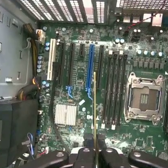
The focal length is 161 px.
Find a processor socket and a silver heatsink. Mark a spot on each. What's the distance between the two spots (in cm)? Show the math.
Processor socket: at (144, 98), depth ≈ 32.5 cm
Silver heatsink: at (65, 115), depth ≈ 33.9 cm
Offset in the image plane ≈ 16.4 cm
Depth offset = 33.9 − 32.5 = 1.4 cm
Straight-line distance = √(offset in the image plane² + depth offset²) = √(16.4² + 1.4²) = 16.5 cm
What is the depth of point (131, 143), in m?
0.33
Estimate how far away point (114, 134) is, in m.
0.34
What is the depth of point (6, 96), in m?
0.26
